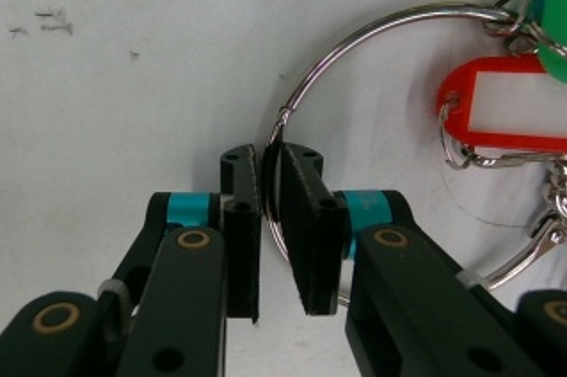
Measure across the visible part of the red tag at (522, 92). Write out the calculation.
True size ≈ 2.1 cm
Edges: (519, 148), (525, 58)
Apparent size = sqrt((525 - 519)^2 + (148 - 58)^2) = 90 px
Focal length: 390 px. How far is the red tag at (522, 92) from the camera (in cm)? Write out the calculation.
Depth = focal length * true size / apparent size = 390 * 2.1 / 90 = 9.1 cm
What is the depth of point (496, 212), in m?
0.112
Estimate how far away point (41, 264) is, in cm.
11.4
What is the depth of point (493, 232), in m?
0.114
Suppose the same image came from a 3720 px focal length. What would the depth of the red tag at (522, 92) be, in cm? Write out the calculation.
Depth = focal length * true size / apparent size = 3720 * 2.1 / 90 = 86.8 cm
